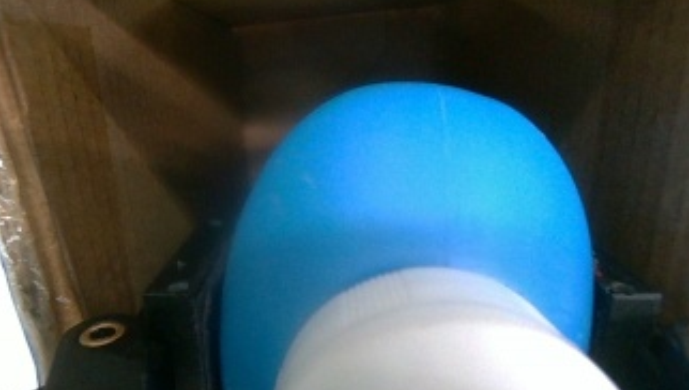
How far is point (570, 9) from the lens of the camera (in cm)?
8.6

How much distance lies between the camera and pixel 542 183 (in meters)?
0.07

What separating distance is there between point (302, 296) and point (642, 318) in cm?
5.3

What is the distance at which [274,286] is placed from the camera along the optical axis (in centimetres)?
7.2

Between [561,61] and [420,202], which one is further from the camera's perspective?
[561,61]

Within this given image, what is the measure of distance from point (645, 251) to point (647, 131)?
0.062 feet

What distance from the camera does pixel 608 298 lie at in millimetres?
74

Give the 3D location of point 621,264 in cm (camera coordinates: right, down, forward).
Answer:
(4.6, 1.2, 7.8)

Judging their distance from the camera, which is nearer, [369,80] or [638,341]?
[638,341]

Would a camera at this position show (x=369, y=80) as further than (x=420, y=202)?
Yes

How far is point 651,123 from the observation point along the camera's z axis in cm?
6.8

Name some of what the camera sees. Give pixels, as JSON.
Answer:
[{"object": "white cap", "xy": [414, 309]}]

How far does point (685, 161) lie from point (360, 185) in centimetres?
4.4

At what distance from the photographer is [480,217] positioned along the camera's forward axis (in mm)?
71

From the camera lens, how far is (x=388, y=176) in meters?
0.07

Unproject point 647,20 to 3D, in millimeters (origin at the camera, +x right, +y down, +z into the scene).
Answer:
(42, -24, 67)

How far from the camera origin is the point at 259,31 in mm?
206

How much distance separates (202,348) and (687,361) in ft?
0.23
